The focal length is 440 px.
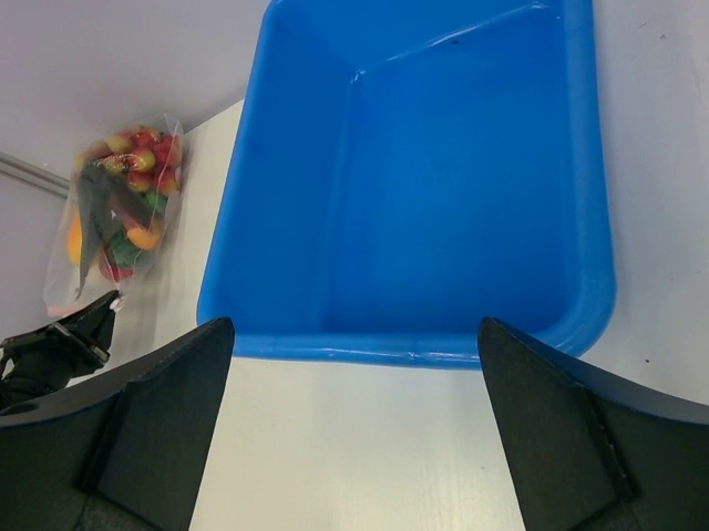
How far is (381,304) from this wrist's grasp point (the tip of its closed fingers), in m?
0.264

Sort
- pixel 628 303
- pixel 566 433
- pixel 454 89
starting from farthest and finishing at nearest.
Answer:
1. pixel 454 89
2. pixel 628 303
3. pixel 566 433

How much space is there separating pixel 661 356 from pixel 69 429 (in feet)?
1.086

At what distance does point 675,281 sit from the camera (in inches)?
11.52

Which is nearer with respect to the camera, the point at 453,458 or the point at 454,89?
the point at 453,458

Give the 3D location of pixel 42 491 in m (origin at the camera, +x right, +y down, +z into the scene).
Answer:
(-0.046, 0.032, 0.062)

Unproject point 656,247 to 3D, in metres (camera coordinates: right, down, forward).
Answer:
(0.210, -0.016, 0.304)

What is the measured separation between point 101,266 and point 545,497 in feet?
2.208

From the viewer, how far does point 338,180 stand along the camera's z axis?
0.487m

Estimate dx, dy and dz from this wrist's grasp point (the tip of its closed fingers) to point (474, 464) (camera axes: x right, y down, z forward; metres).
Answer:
(0.090, 0.128, 0.179)

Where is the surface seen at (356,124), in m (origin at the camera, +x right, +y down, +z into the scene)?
(-0.003, -0.170, 0.505)

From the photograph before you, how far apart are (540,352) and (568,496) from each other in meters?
0.033

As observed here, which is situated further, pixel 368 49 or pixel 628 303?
pixel 368 49

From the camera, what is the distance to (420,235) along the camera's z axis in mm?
413

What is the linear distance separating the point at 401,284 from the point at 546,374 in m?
0.310

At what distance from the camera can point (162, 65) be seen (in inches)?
24.55

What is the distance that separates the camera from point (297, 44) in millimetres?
469

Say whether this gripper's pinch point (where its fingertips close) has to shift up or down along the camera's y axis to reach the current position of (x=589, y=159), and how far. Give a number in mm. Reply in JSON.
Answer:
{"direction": "up", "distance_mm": 75}

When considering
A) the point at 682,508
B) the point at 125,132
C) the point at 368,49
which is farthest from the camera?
the point at 125,132

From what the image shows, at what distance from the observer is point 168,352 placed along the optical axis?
0.358 feet

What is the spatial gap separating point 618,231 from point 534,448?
273 mm

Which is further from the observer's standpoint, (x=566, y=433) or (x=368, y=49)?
(x=368, y=49)

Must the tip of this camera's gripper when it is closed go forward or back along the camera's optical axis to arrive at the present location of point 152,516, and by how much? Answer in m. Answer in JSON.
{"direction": "back", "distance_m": 0.057}

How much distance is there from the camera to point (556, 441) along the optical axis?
0.093m

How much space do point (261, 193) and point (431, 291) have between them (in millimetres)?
184

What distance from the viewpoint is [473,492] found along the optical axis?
32.2 centimetres

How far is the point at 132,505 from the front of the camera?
8.4cm
